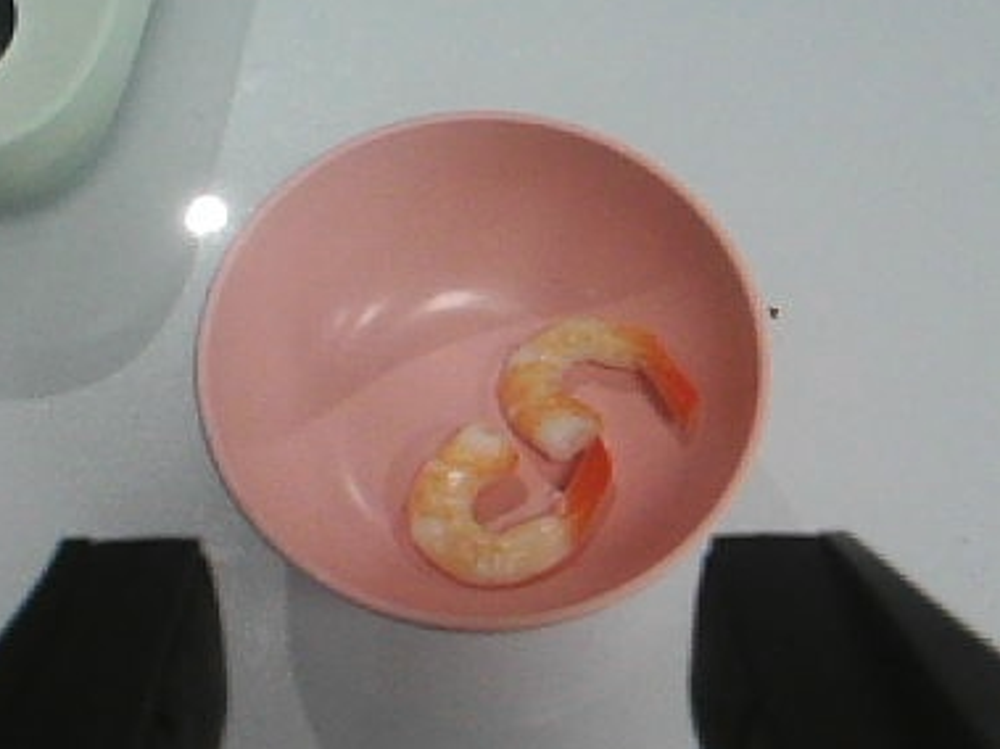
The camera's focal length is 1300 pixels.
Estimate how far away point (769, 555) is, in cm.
10.6
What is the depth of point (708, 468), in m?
0.30
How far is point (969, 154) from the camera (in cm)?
39.8
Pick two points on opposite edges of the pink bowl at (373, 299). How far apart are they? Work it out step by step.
Physical size: about 13.2 cm
Edge pixels: (199, 371), (766, 371)
Size in the image = 766 - 199 = 567 px
